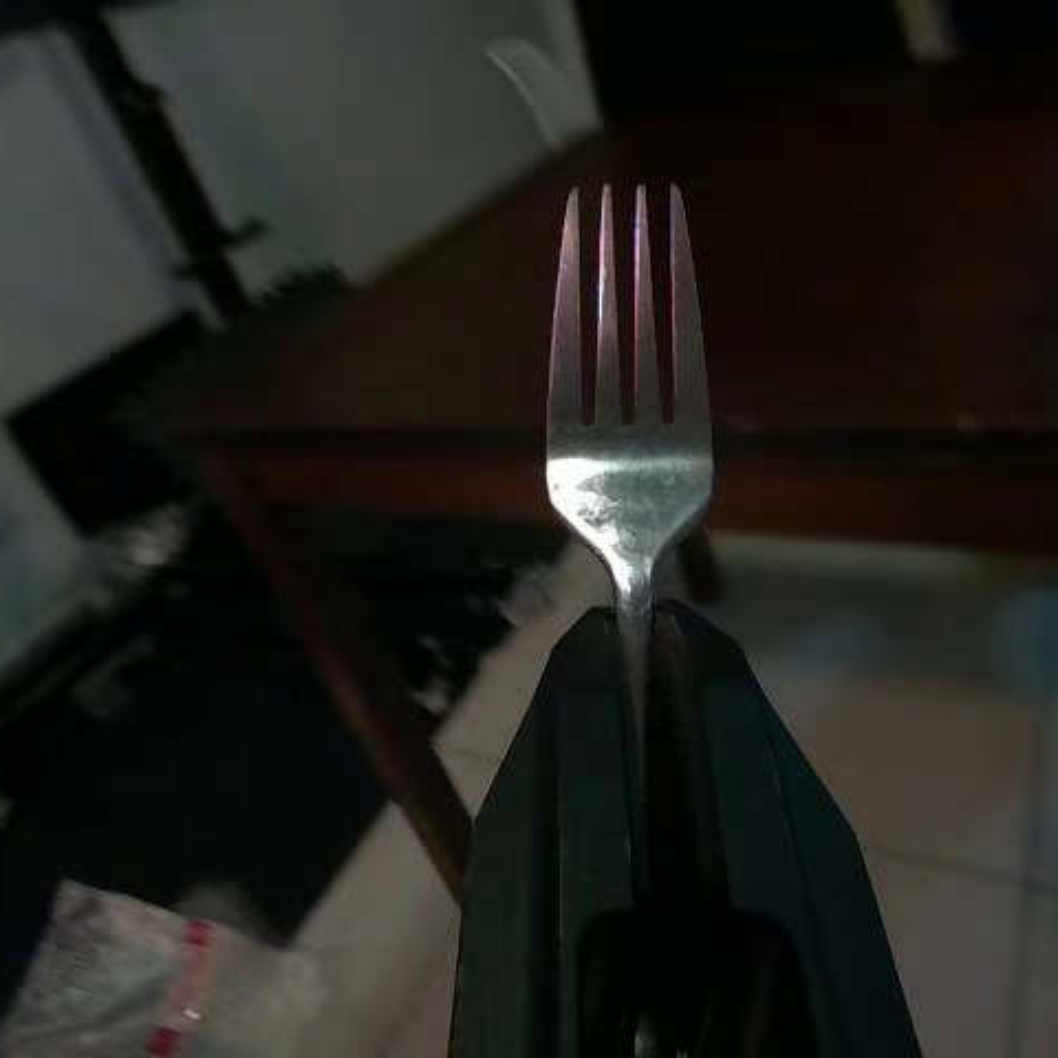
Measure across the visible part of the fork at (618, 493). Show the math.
Physical size: about 2.1 cm
Endpoints: (549, 493), (708, 493)
Size in the image = 708 - 549 = 159 px
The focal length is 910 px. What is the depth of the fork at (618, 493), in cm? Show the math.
Distance = focal length * physical size / size in the image = 910 * 2.1 / 159 = 12.0 cm
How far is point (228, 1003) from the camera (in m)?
0.964
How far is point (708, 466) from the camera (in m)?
0.115
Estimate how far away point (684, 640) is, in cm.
9.1
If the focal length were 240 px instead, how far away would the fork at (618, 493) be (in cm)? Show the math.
Distance = focal length * physical size / size in the image = 240 * 2.1 / 159 = 3.2 cm
